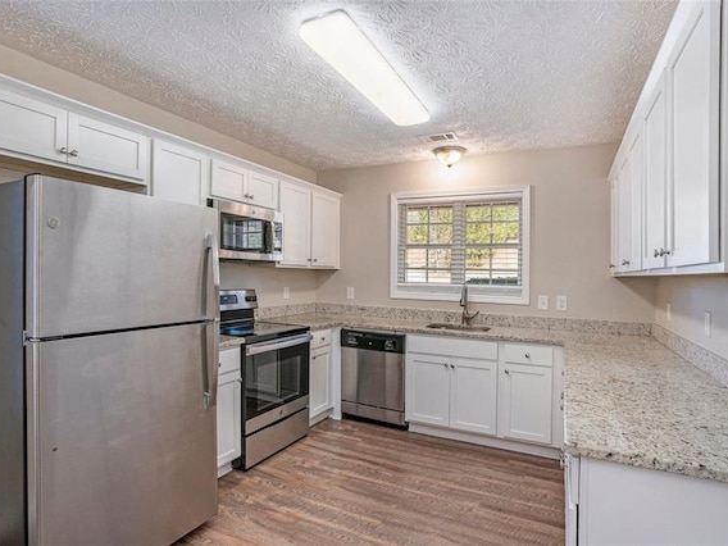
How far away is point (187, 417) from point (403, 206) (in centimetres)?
282

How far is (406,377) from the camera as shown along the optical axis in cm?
357

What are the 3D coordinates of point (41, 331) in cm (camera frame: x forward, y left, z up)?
(158, 118, -21)

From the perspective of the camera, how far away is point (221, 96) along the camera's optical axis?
8.69 feet

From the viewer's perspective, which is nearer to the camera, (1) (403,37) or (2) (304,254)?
(1) (403,37)

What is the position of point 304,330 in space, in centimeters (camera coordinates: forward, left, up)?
(339, 47, -46)

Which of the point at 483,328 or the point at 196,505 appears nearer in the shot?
the point at 196,505

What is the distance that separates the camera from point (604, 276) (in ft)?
11.0

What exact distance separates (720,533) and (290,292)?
359 cm

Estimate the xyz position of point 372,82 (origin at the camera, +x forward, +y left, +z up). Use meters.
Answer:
(2.27, -0.05, 1.02)

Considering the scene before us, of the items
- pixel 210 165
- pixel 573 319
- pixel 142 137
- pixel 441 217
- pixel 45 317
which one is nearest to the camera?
pixel 45 317

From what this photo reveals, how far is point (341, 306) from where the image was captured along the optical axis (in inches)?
176

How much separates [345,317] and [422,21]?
2.98 meters

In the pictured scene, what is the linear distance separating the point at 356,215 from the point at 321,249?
566mm

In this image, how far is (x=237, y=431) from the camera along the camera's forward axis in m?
2.79

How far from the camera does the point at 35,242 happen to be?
1.57 meters

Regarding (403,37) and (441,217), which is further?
(441,217)

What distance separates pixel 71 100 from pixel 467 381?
308 cm

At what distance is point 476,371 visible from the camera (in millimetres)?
3306

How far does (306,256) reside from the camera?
393cm

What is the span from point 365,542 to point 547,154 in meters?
3.18

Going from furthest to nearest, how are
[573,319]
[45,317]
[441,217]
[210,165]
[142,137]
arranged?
[441,217] > [573,319] > [210,165] > [142,137] > [45,317]

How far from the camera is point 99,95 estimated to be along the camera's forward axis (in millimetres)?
2548
